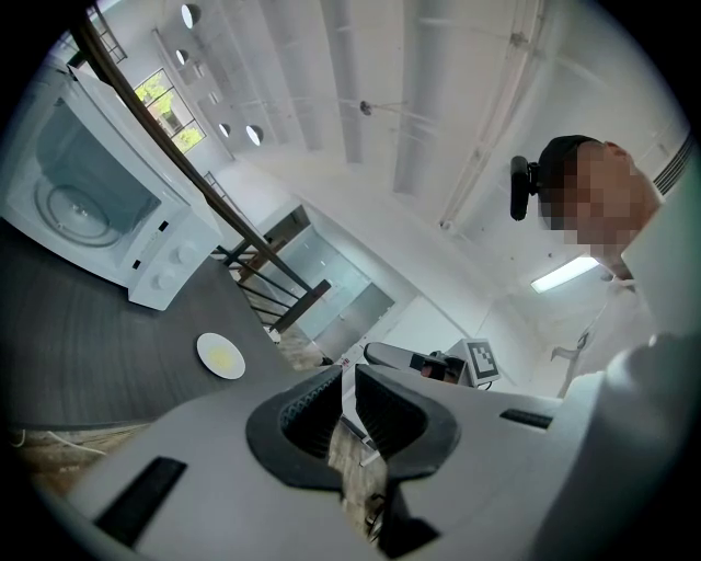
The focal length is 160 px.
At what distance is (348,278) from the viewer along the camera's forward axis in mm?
4826

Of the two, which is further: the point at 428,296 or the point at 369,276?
the point at 369,276

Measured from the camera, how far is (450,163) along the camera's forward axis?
75.41 inches

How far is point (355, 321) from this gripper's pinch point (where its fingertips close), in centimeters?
436.1

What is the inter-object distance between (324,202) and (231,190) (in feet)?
11.819

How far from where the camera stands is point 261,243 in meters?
1.210

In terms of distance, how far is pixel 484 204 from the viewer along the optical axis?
1918 mm

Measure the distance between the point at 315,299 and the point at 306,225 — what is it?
3381 mm

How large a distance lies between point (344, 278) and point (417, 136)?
3775 millimetres

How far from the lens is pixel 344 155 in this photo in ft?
11.286

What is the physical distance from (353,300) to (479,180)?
3807 millimetres

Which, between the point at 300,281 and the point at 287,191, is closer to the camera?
the point at 300,281

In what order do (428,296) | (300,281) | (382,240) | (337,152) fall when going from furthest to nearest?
(337,152), (382,240), (428,296), (300,281)

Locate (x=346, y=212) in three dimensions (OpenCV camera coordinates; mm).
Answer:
(-46, -1492, 3199)

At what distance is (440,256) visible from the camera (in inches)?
104.59

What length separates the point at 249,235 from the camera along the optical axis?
105.7cm

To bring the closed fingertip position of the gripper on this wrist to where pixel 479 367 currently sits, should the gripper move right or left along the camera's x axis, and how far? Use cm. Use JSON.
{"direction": "right", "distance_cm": 16.5}

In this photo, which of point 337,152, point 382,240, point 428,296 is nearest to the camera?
point 428,296

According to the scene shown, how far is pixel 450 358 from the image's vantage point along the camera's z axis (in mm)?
192

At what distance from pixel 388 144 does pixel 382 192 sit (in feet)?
3.205

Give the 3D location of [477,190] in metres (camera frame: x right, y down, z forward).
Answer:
(1.765, -1.320, 1.772)

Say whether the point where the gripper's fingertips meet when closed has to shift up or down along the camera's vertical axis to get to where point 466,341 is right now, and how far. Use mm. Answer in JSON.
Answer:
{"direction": "down", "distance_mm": 24}

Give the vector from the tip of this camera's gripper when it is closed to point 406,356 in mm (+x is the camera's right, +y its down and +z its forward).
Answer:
(71, 43, 99)

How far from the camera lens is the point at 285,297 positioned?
447.8cm

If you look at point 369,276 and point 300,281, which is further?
point 369,276

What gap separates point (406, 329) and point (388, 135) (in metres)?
3.421

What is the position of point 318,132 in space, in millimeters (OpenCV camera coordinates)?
(-779, -3903, 3294)
